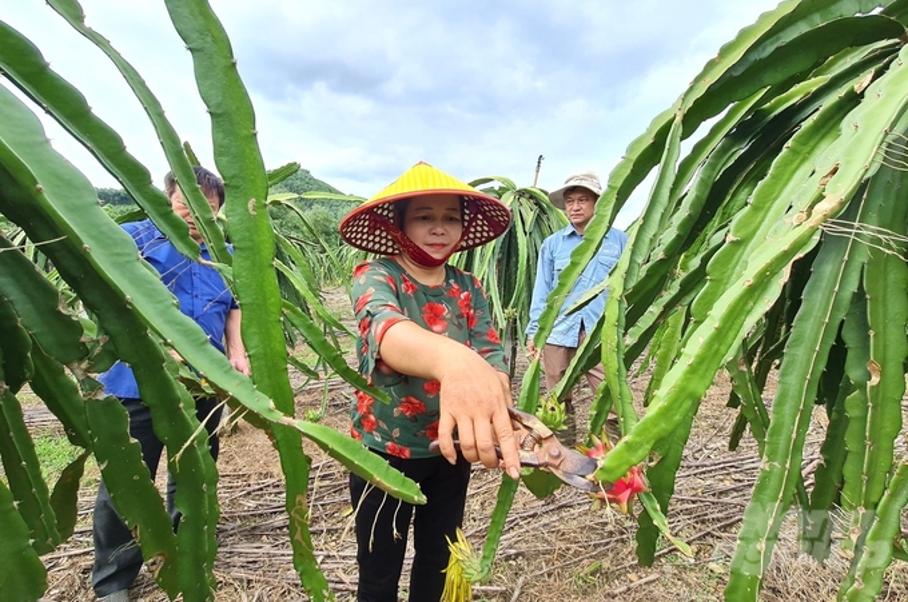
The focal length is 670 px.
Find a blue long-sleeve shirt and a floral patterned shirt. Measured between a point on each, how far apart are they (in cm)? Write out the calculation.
Blue long-sleeve shirt: at (186, 290), depth ≈ 216.5 cm
Floral patterned shirt: at (430, 314), depth ≈ 161.8 cm
Offset in the image plane ≈ 81.3 cm
Depth offset = 216.5 - 161.8 = 54.7 cm
Straight-line distance = √(offset in the image plane² + depth offset²) = √(81.3² + 54.7²) = 98.0 cm
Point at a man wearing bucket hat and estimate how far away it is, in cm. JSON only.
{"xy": [590, 276], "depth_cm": 301.3}
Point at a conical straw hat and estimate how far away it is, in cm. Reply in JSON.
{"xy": [419, 184], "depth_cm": 152.9}
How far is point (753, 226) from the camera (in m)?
1.026
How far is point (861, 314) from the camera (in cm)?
102.8
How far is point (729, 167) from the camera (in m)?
1.194
